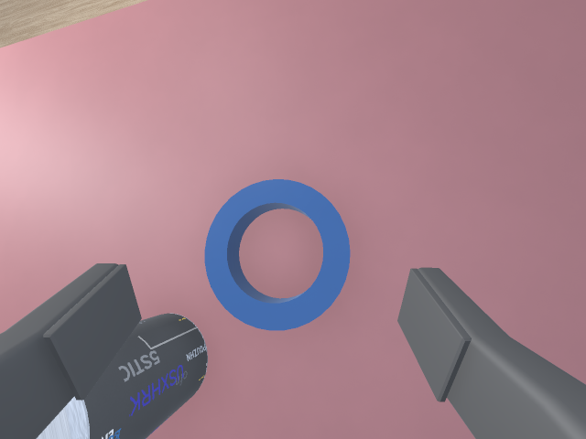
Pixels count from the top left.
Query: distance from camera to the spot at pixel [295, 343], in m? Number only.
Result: 0.203
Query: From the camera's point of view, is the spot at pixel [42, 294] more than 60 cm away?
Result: no
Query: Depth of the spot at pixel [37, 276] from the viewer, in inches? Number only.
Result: 10.3
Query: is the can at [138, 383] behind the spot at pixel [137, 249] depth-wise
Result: no
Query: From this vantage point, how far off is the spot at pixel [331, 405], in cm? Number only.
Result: 19.1
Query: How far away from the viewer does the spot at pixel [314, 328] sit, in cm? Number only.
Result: 20.2
